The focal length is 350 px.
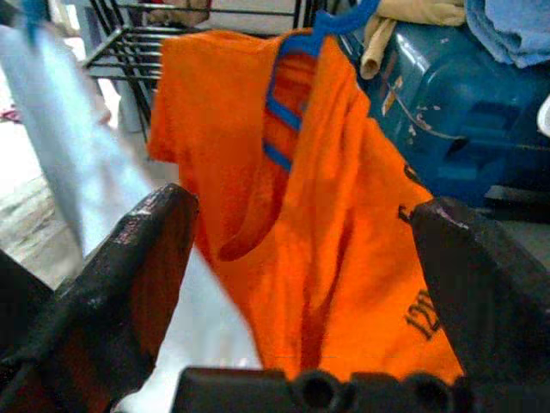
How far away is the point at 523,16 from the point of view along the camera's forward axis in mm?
453

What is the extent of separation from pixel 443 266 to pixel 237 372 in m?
0.06

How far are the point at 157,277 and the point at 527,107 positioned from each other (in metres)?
0.51

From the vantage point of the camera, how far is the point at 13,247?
981 mm

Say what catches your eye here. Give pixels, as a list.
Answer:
- orange shirt [344, 249]

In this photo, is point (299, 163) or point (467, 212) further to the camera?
point (299, 163)

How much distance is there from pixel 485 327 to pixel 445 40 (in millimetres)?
546

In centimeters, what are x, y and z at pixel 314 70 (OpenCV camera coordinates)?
(2.6, -8.7, 23.4)

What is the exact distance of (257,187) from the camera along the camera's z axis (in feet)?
0.88

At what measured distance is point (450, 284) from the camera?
0.08 m

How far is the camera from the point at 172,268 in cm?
8.0

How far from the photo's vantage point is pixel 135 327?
6.3 cm

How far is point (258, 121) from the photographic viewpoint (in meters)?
0.26

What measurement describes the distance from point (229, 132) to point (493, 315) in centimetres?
22.8

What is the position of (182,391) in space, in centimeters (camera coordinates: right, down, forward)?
(-1.3, 2.6, 4.8)

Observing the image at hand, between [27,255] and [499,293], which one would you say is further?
[27,255]

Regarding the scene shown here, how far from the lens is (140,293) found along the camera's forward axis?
65mm

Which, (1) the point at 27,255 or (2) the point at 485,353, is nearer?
(2) the point at 485,353
